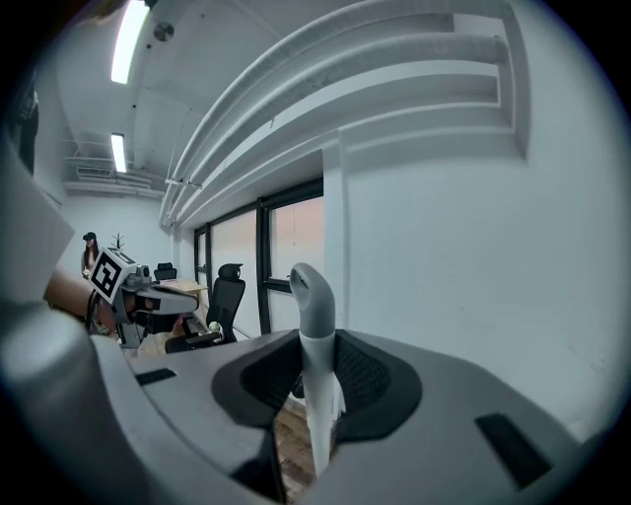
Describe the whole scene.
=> This is a wide, round-edged view of a white office-like room, with large pipes running along the upper wall above dark-framed windows. A grey device with black pads fills the bottom of the view, with a pale upright rounded piece in the middle. On the left are an arm with a device carrying a black-and-white marker, black office chairs and a person farther back.
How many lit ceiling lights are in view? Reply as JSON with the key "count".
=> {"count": 2}
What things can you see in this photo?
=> I can see office chairs, a desk, windows with dark frames, pipes along the wall, ceiling lights, a black-and-white square marker, a person in the background and parts of a grey gripper.
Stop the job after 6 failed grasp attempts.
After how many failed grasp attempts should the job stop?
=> The job should stop after 6 failed grasp attempts.
Checking: how far is the point @ (316, 395) from my camera right now?
=> approx. 99 mm
